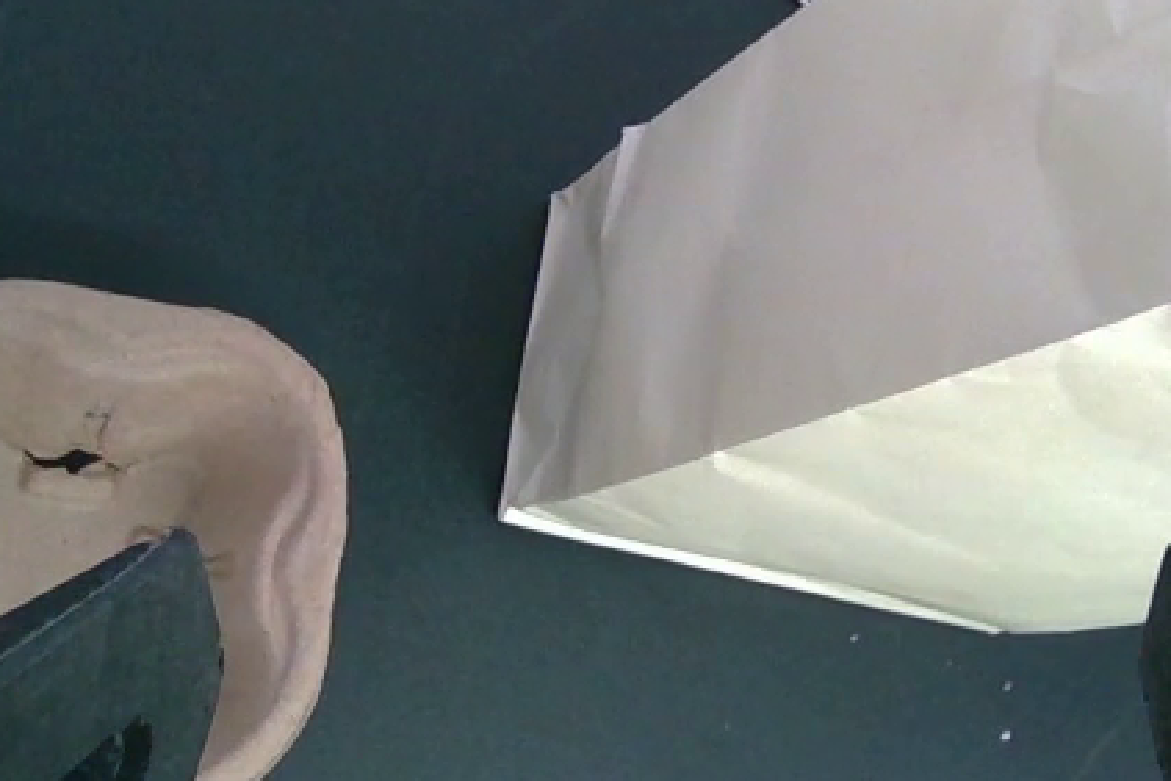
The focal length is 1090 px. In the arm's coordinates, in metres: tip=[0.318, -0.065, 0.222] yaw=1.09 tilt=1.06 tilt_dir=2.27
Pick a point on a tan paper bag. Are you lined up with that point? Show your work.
Tan paper bag: at (1050, 261)
Where the gripper would land if lowered vertically: (168, 725)
Error right in the picture ≈ 0.076 m
Error up in the picture ≈ 0.061 m
Picture right, in the arm's axes = (cos(yaw), sin(yaw)) = (cos(1.09), sin(1.09)) = (0.462, 0.887)
Picture up, in the arm's axes = (-sin(yaw), cos(yaw)) = (-0.887, 0.462)
Move = error right × picture right + error up × picture up = 0.076 × (0.462, 0.887) + 0.061 × (-0.887, 0.462) = (-0.019, 0.096) m
New position = tip + move = (0.318, -0.065) + (-0.019, 0.096) = (0.299, 0.031) m
Length of the move = √((-0.019)² + 0.096²) = 0.098 m
Lined up (within 0.02 m)? 0.098 ≥ 0.02, so no
